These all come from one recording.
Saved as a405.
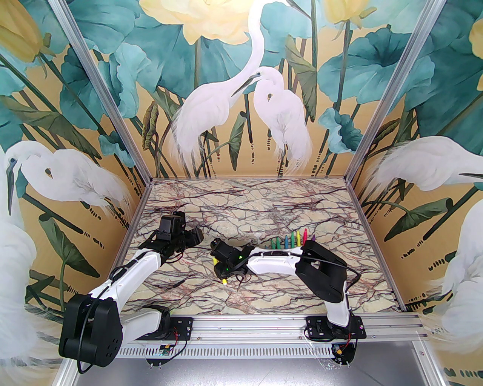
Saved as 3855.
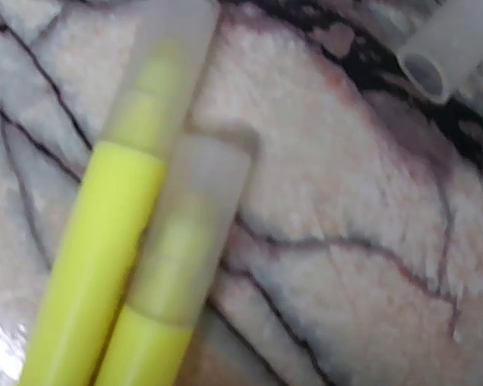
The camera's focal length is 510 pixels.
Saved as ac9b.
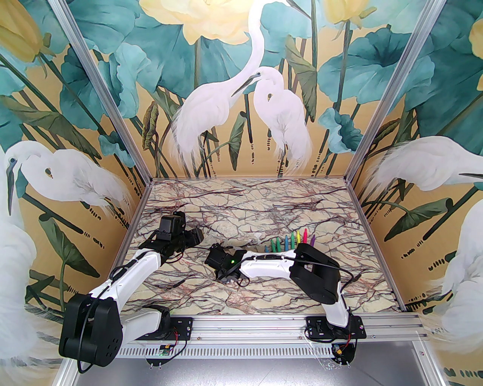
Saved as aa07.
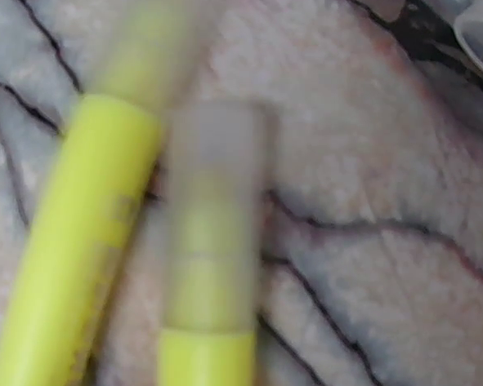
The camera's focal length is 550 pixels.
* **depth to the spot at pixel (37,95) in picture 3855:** 10.7 cm
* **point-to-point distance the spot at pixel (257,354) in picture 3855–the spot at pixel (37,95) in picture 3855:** 7.5 cm
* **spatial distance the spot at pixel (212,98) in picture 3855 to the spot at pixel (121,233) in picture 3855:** 3.6 cm
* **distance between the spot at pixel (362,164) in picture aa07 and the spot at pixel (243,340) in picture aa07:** 3.9 cm
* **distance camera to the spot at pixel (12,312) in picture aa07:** 7.9 cm
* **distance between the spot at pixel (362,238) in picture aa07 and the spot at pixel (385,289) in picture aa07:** 1.0 cm
